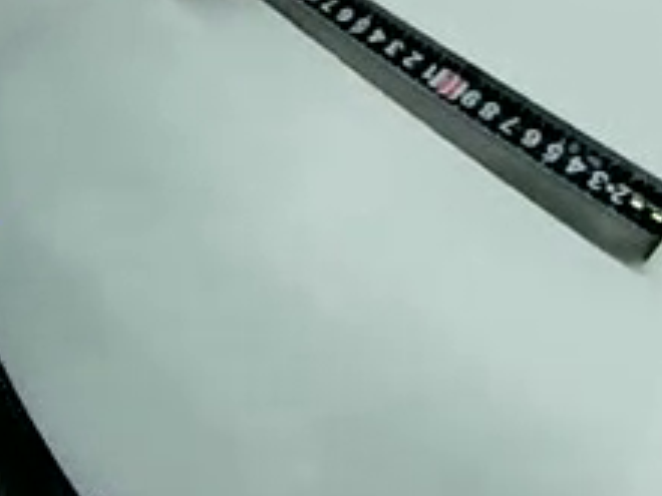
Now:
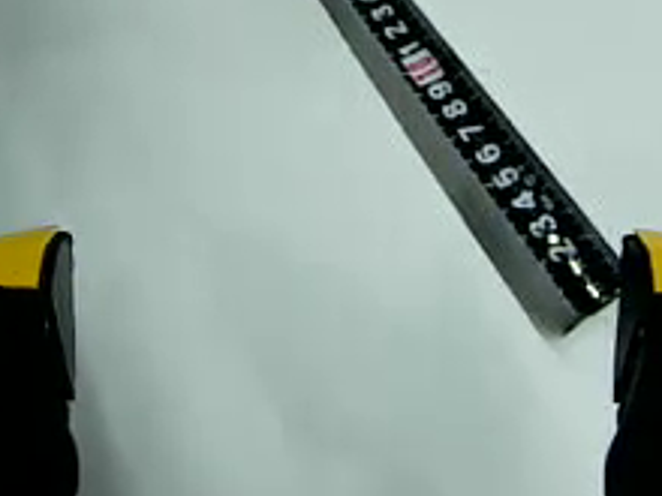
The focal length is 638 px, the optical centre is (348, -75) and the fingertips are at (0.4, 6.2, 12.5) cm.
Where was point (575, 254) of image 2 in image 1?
[632, 194]
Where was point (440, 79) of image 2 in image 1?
[467, 89]
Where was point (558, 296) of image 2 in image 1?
[632, 229]
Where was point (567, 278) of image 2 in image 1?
[634, 213]
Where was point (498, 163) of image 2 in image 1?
[542, 143]
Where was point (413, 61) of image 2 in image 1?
[438, 81]
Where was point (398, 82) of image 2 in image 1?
[434, 102]
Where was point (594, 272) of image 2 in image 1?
[654, 202]
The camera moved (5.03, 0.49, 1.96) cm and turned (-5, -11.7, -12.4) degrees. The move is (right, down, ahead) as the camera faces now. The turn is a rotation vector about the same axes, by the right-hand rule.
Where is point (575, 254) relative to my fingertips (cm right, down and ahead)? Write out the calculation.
In image 1: (632, 194)
Lens distortion: large, but it mostly cancels out here
Without the rotation = (632, 194) rotated by (5, 11.7, 12.4) degrees = (723, 228)
Disparity in x = 723 - 575 = 148 px
Pixels from centre = 723 - 348 = 375 px
Depth = (focal length * move right - pixels from centre * move ahead) / disparity = (638 * 5.03 - 375 * 1.96) / 148 = (3209.14 - 735) / 148 = 2474.14 / 148 = 16.7 cm
Right of the camera: about 6.9 cm
Down from the camera: about 10.0 cm
Offset = (right, down, depth) - fingertips = (6.9, 10.0, 16.7) - (0.4, 6.2, 12.5) = (6.5, 3.8, 4.2) cm
Would the fingertips close on that exact spot? no
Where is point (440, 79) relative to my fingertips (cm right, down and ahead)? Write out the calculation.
In image 1: (467, 89)
Lens distortion: small
Without the rotation = (467, 89) rotated by (5, 11.7, 12.4) degrees = (570, 75)
Disparity in x = 570 - 440 = 130 px
Pixels from centre = 570 - 348 = 222 px
Depth = (focal length * move right - pixels from centre * move ahead) / disparity = (638 * 5.03 - 222 * 1.96) / 130 = (3209.14 - 435.12) / 130 = 2774.02 / 130 = 21.3 cm
Right of the camera: about 3.2 cm
Down from the camera: about 5.3 cm
Offset = (right, down, depth) - fingertips = (3.2, 5.3, 21.3) - (0.4, 6.2, 12.5) = (2.8, -0.9, 8.8) cm
Would the fingertips close on that exact spot? no
